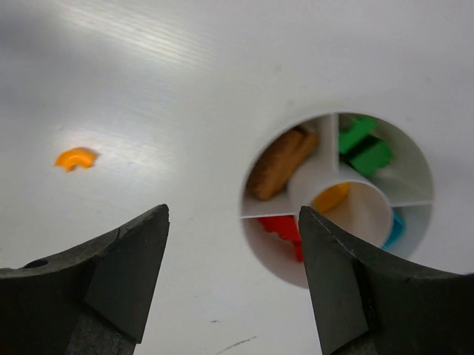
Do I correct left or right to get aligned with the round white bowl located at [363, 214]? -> Right.
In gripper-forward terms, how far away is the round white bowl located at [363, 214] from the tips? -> 3.9 cm.
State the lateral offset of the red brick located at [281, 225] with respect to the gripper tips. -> 3.9 cm right.
